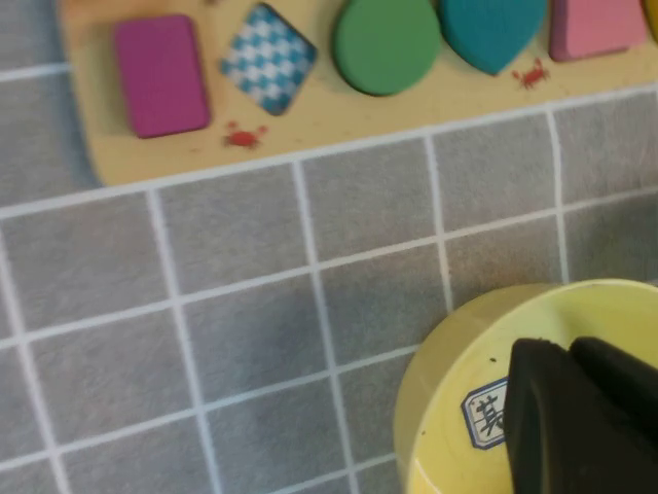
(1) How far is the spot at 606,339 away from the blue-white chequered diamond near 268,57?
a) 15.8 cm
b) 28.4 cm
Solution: a) 15.8 cm
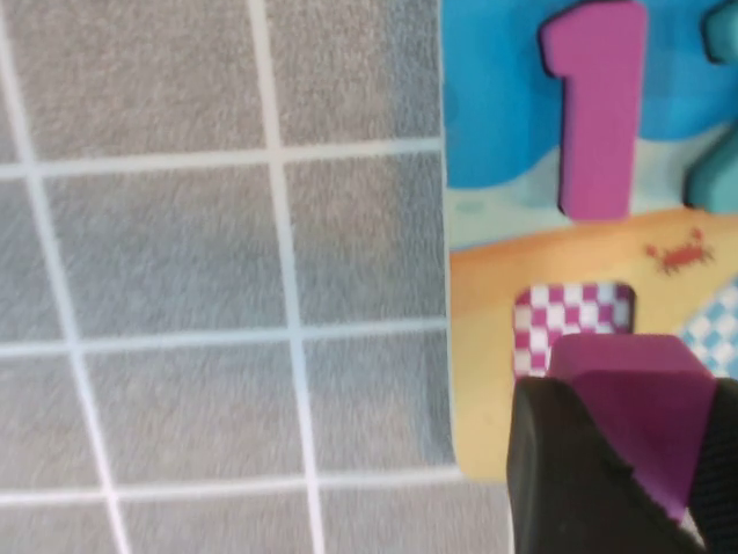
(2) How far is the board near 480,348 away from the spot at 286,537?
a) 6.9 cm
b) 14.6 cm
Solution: a) 6.9 cm
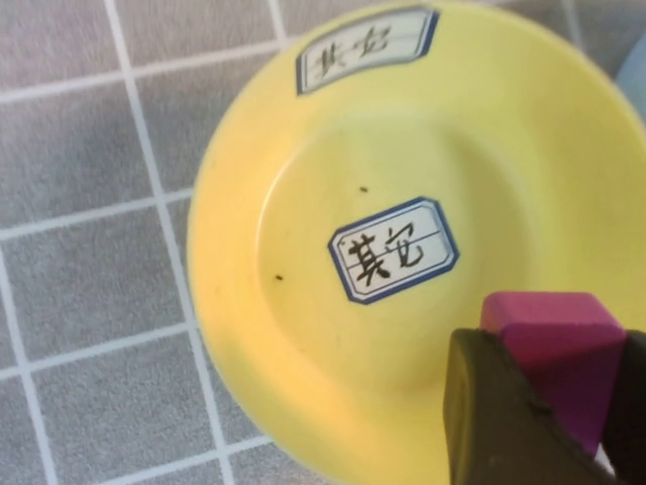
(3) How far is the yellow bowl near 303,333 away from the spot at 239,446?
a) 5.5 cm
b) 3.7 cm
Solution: b) 3.7 cm
